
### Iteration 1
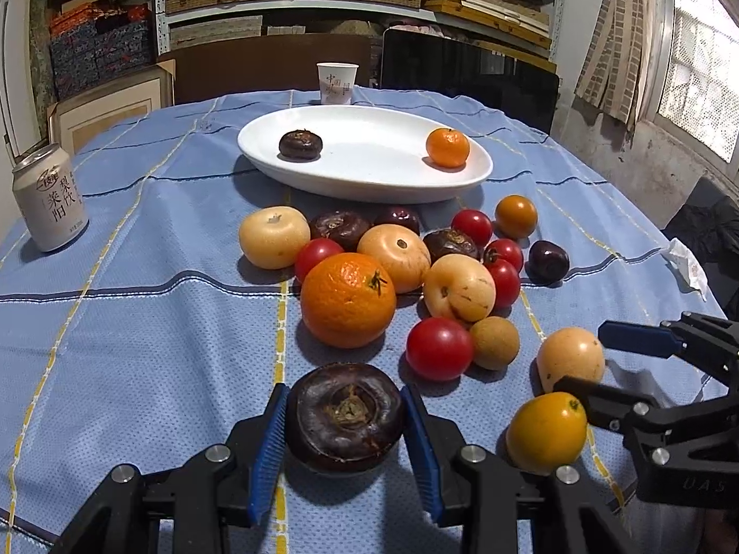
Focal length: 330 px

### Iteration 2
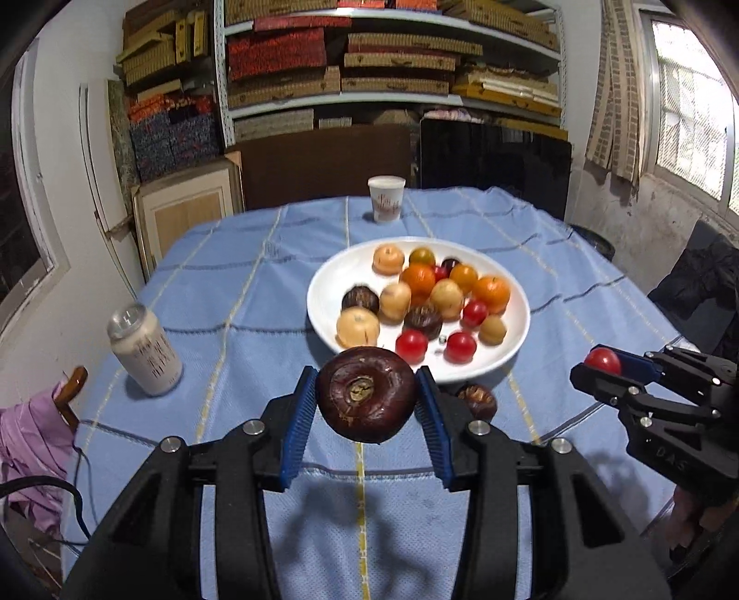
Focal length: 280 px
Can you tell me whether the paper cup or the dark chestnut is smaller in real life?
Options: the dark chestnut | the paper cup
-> the dark chestnut
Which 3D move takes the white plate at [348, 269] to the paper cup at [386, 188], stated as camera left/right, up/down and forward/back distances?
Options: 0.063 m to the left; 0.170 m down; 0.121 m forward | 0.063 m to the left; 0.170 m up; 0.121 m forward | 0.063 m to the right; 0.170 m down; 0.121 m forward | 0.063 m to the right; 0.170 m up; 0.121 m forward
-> 0.063 m to the right; 0.170 m up; 0.121 m forward
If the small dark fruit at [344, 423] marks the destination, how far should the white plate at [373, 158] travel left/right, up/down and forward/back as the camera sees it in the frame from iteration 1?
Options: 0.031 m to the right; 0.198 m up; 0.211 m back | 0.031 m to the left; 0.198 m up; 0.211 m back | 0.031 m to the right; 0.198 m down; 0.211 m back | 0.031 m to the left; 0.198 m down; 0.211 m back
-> 0.031 m to the left; 0.198 m down; 0.211 m back
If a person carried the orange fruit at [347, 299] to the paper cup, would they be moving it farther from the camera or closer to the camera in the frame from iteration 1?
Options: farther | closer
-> farther
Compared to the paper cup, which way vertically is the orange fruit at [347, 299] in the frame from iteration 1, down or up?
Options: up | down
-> down
